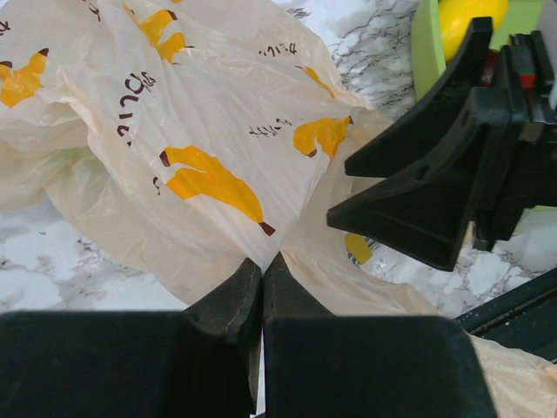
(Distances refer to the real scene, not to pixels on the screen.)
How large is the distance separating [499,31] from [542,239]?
0.256 meters

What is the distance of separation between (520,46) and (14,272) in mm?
402

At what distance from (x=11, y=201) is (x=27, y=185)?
2.9cm

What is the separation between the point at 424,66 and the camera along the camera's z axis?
0.334 metres

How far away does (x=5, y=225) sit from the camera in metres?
0.309

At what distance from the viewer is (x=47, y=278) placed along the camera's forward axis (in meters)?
0.310

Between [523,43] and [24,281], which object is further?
[24,281]

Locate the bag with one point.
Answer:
(201, 114)

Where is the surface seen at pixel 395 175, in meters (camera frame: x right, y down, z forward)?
(0.061, -0.020, 0.181)

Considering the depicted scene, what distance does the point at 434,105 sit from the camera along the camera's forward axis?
202 millimetres

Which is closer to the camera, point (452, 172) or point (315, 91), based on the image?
point (452, 172)

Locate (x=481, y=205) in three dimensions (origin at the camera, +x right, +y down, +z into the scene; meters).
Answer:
(0.093, -0.004, 0.157)

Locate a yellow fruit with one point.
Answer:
(470, 19)

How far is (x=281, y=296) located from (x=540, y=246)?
438mm

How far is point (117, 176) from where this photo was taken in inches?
6.42

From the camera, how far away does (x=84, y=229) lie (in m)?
0.277

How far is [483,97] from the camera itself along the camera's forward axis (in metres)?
0.130

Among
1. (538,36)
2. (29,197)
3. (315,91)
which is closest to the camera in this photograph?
(538,36)

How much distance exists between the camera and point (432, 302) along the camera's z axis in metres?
0.369
